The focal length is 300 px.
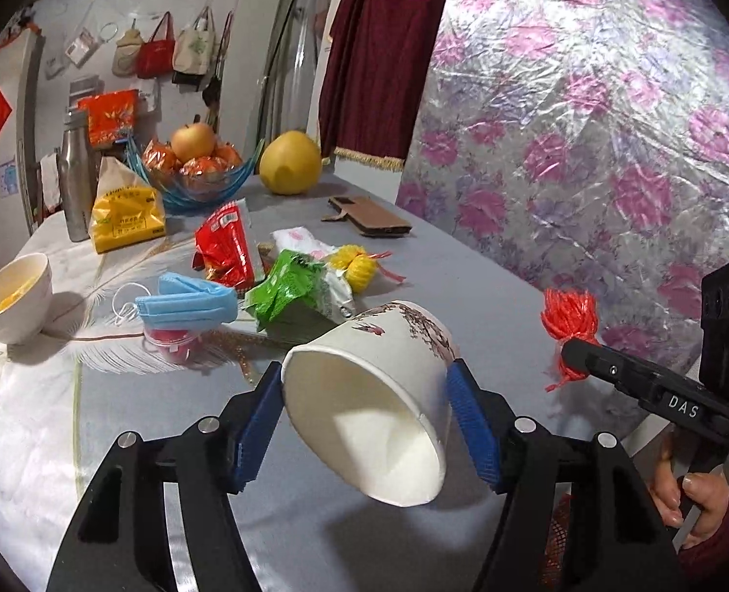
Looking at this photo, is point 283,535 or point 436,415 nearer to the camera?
point 436,415

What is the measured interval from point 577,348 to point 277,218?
44.5cm

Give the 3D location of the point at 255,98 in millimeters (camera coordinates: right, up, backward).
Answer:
(-826, 1469, -1773)

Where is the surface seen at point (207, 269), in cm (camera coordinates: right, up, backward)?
(-17.0, 2.8, -29.1)

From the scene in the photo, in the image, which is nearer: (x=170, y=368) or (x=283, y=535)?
(x=283, y=535)

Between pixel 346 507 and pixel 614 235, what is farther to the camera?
pixel 614 235

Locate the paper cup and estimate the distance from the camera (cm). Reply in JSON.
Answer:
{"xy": [372, 406], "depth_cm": 13.4}

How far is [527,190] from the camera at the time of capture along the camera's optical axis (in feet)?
1.654

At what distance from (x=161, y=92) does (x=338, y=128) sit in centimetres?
166.9

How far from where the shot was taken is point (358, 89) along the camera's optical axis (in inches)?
34.23

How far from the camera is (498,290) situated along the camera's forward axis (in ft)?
1.238

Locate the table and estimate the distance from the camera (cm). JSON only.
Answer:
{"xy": [464, 279], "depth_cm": 38.8}

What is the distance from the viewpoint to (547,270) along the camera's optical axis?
510 mm

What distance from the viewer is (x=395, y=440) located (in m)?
0.128

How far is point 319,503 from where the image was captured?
14.1cm

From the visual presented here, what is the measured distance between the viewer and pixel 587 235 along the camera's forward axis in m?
0.425

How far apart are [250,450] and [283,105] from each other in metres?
2.394

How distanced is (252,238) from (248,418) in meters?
0.241

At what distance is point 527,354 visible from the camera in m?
0.276
